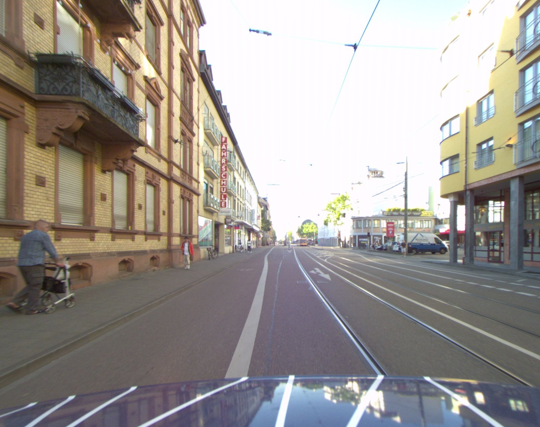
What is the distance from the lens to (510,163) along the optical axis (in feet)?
43.7

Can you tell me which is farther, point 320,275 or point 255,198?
point 255,198

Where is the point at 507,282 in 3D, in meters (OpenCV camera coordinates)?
(10.80, 3.09, 10.78)

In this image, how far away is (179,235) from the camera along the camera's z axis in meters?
14.9

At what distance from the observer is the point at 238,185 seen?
37.2 meters

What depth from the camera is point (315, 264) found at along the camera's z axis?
1870cm

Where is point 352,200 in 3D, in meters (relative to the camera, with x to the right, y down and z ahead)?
(23.43, -3.44, 72.73)

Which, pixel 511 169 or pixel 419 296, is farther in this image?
pixel 511 169

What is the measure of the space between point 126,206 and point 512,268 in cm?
1878

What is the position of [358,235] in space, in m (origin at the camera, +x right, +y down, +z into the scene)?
(18.17, 4.56, 51.73)

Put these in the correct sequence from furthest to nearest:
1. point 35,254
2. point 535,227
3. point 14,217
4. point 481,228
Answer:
point 481,228 → point 535,227 → point 14,217 → point 35,254

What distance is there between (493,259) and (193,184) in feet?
76.6

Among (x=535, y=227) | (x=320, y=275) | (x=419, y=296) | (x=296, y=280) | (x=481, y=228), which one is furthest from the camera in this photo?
(x=481, y=228)

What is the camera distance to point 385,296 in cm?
755

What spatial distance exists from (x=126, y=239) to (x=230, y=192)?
19.0 metres

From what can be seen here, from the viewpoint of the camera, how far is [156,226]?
1275 cm

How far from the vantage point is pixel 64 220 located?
7.67 m

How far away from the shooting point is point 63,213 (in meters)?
7.70

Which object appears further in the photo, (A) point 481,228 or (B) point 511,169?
(A) point 481,228

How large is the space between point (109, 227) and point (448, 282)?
1338cm

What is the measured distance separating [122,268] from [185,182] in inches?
287

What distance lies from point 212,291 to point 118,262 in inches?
133

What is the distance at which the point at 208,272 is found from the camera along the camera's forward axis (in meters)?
13.6
